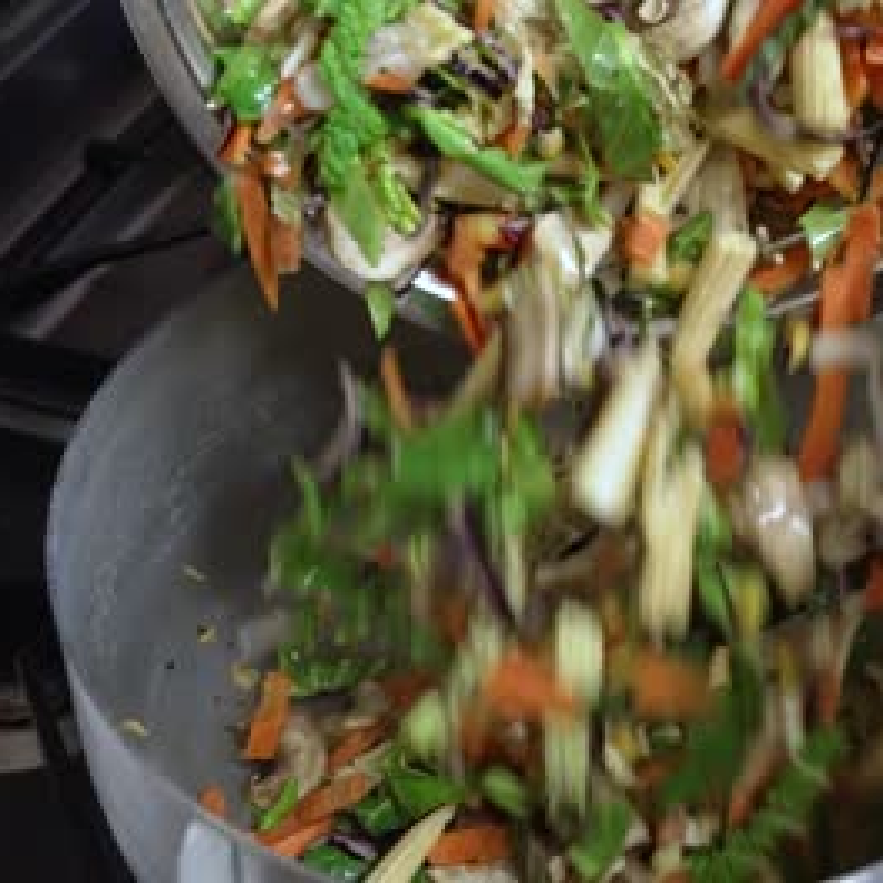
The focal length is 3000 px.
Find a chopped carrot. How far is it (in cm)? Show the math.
Pixel: (831, 319)
Edge pixels: (811, 479), (867, 205)
Apparent size = √((867 - 811)² + (479 - 205)²) = 280 px
Physical size ≈ 9.4 cm
Depth = focal length · physical size / apparent size = 3000 · 9.4 / 280 = 100.7 cm
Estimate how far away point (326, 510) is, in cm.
103.6
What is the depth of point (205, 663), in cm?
111.2
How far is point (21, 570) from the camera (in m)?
1.141
